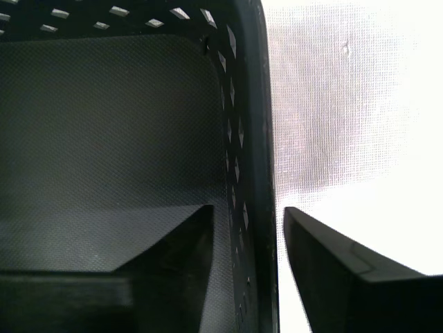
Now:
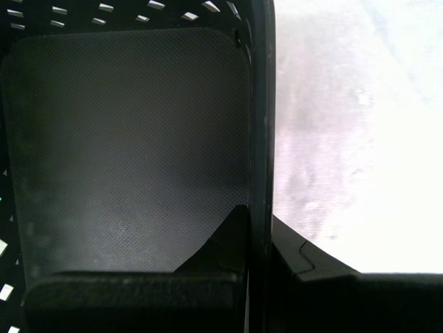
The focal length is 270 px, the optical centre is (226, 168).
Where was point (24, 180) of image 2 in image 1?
out of view
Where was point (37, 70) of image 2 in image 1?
out of view
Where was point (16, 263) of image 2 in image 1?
out of view
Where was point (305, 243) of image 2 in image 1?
on the gripper
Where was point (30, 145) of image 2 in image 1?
out of view
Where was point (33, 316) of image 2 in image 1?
on the gripper
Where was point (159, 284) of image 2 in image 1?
on the gripper
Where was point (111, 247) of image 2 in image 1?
out of view
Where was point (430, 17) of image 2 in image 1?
out of view
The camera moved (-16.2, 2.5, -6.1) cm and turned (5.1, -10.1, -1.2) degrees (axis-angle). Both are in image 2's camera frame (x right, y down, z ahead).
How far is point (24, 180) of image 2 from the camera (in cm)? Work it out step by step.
Same point in image 1: out of view, so can't triangulate
Depth by eye ≈ 18.2 cm
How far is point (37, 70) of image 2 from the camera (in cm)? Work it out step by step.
Same point in image 1: out of view, so can't triangulate
Depth by eye ≈ 17.0 cm
